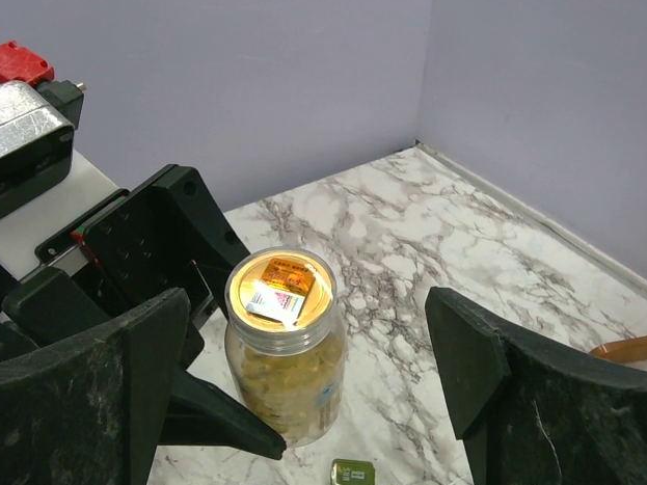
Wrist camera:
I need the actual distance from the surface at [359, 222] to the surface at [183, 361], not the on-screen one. 50.1 centimeters
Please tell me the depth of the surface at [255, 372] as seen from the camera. 15.0 centimeters
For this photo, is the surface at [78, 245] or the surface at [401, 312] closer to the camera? The surface at [78, 245]
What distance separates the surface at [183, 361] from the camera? 22.0 centimeters
